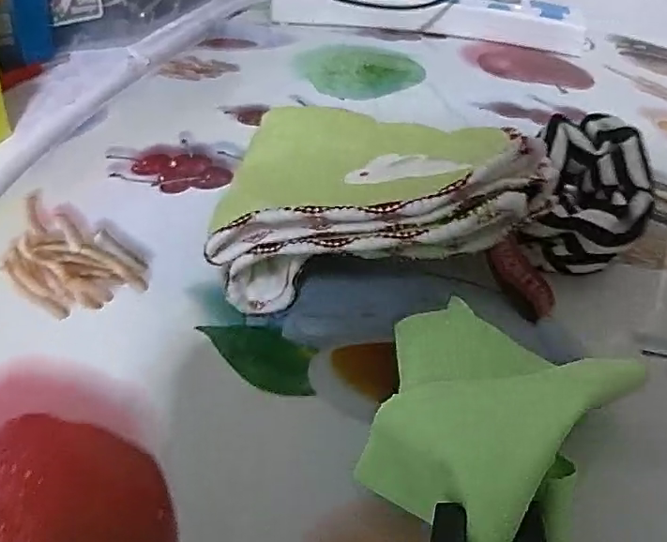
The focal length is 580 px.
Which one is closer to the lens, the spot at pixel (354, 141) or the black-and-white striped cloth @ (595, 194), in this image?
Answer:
The black-and-white striped cloth @ (595, 194)
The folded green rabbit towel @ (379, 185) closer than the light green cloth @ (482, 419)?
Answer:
Nope
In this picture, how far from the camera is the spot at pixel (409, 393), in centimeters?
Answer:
12.4 cm
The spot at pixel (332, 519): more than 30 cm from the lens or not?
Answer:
Nope
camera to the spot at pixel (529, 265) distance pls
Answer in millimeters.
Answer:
181 mm
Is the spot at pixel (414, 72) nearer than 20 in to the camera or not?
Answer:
Yep
